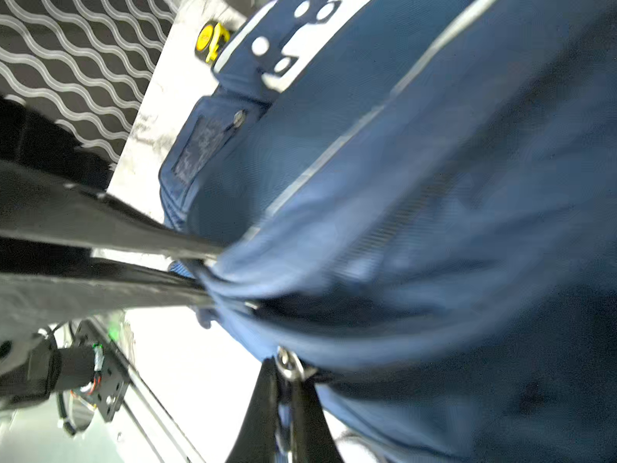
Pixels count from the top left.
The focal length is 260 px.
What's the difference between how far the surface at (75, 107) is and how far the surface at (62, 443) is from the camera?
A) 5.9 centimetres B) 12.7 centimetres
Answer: B
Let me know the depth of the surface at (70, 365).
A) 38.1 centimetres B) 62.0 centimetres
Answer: A
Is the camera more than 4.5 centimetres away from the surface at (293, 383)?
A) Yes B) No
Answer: A
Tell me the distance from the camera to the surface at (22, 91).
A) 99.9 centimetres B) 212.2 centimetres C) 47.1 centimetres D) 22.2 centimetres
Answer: C
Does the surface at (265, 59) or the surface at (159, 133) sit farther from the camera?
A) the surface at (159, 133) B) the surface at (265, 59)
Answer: A
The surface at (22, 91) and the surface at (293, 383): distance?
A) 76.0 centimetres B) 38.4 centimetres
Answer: A
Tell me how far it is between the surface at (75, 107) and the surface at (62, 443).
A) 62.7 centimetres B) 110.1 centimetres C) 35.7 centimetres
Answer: A
